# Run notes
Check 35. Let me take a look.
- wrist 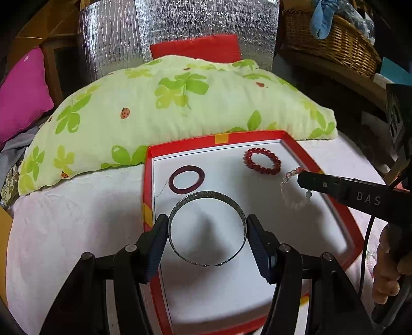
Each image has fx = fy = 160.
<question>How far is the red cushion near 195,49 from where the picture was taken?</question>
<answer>567 millimetres</answer>
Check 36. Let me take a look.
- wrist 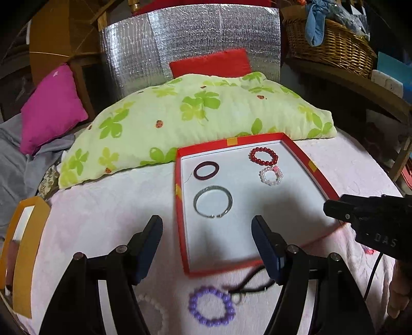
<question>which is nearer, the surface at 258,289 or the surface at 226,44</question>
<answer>the surface at 258,289</answer>
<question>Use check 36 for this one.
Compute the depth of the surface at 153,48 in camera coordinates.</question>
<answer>651 millimetres</answer>
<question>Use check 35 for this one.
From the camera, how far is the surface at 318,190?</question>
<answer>128 millimetres</answer>
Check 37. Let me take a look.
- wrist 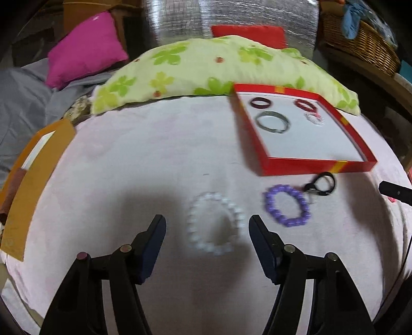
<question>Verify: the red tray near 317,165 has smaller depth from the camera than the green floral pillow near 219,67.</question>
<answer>yes</answer>
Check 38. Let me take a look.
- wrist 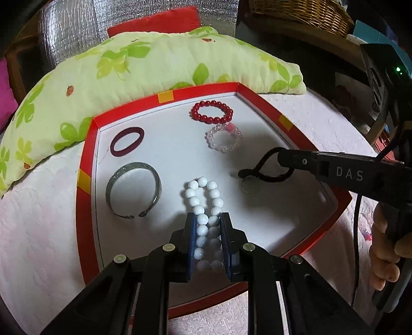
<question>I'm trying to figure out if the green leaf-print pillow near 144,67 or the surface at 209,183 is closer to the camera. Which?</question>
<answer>the surface at 209,183</answer>
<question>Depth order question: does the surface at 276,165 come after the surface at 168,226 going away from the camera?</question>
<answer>yes</answer>
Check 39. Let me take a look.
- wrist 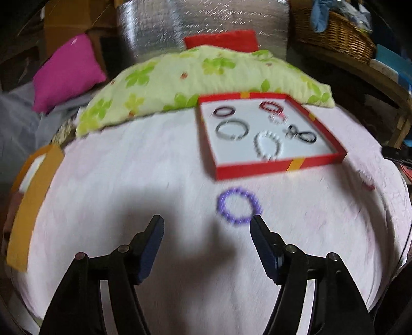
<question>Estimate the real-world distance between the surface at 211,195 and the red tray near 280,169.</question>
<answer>111 millimetres</answer>
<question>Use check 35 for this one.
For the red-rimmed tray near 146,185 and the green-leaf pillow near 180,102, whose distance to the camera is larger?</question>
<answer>the green-leaf pillow</answer>
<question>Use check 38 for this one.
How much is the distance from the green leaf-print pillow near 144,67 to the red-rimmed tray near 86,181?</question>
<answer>188 millimetres</answer>
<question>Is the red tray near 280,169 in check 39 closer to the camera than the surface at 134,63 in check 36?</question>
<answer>yes</answer>
